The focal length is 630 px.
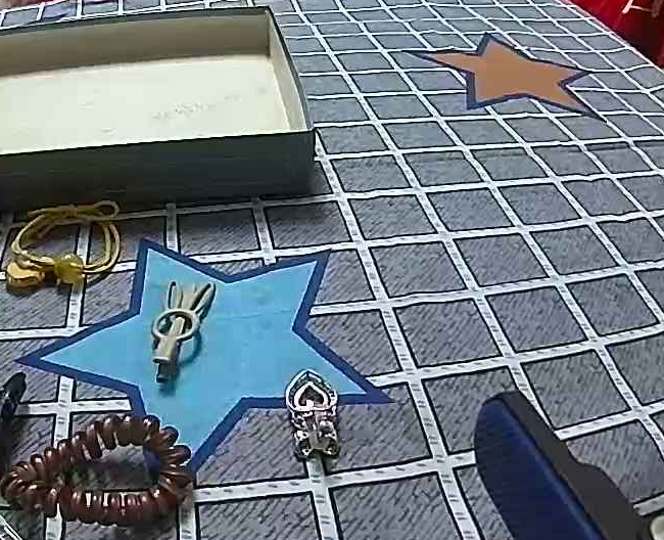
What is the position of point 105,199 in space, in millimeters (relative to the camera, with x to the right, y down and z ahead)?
(-113, -35, 300)

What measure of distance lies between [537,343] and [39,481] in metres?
0.196

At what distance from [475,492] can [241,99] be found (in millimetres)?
293

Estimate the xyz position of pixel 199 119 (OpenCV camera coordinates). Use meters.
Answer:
(-0.080, -0.092, 0.371)

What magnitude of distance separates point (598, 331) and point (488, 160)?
138 millimetres

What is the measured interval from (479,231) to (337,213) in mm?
72

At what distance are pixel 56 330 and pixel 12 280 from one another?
0.122 ft

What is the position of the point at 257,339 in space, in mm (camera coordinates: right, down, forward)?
(-29, 27, 245)

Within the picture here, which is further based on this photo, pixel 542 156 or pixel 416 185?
pixel 542 156

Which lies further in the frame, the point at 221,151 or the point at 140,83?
the point at 140,83

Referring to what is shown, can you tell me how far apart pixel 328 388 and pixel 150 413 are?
0.064 metres

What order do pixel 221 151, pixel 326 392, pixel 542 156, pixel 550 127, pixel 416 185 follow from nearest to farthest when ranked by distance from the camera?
pixel 326 392
pixel 221 151
pixel 416 185
pixel 542 156
pixel 550 127

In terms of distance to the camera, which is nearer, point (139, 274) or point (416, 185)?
point (139, 274)

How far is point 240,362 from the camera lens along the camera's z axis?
236 mm

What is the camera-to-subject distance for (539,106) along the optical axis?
1.385ft

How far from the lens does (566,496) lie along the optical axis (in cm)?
8.6

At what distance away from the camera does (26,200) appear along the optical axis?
0.959 feet

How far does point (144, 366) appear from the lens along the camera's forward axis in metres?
0.230

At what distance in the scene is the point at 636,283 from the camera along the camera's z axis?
28.3 centimetres

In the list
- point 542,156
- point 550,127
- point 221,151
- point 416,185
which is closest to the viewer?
point 221,151

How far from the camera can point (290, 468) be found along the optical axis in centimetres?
20.3

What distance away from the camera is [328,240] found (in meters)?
0.294

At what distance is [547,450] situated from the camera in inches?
3.78
